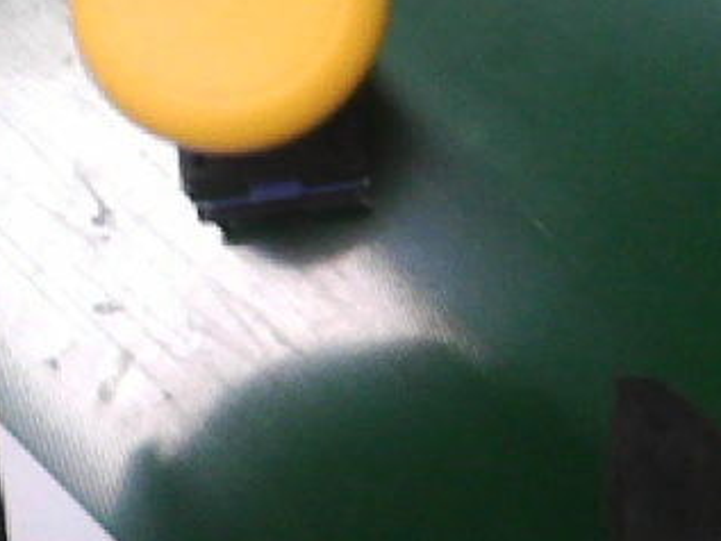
[request] Checking: how far is the surface at <80, 396> from my camera right now? Measure in inches. A rough figure will do.
[reply] around 8in
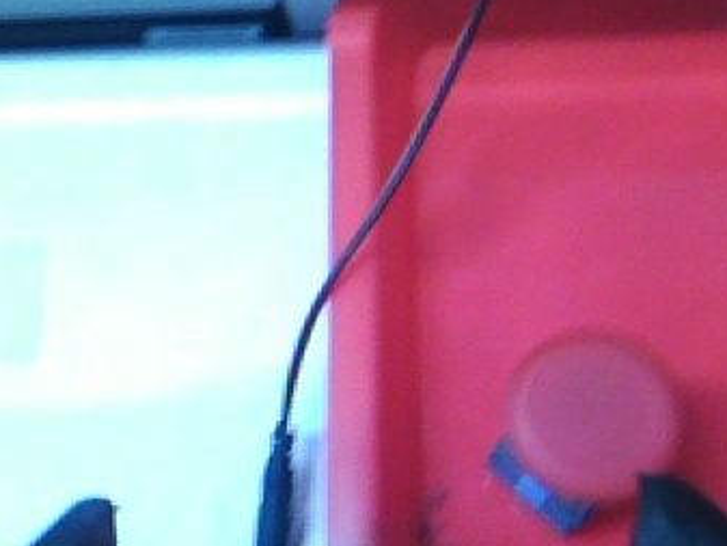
[request] Checking: how far is the surface at <613, 219> from my camera right now? Measure in inches. A rough figure will do.
[reply] around 13in
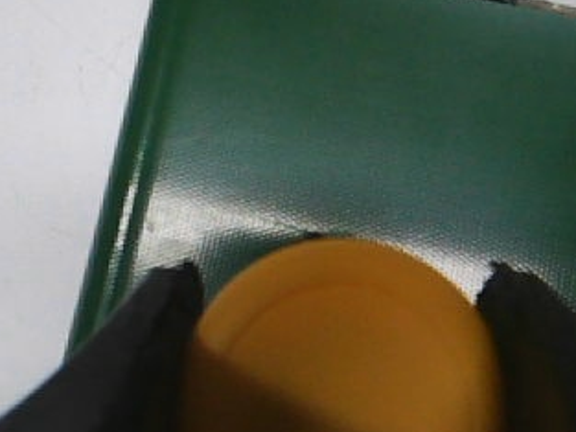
[request] Checking: how far is the surface at <494, 65> from my camera right now? Measure in inches. A rough figure will do.
[reply] around 8in
